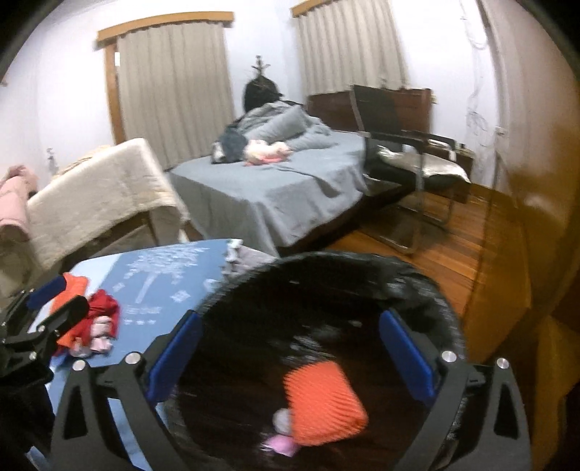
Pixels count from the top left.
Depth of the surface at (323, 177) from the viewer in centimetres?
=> 104.5 cm
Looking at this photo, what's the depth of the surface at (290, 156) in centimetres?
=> 127.8 cm
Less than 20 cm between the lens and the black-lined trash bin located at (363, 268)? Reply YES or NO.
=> NO
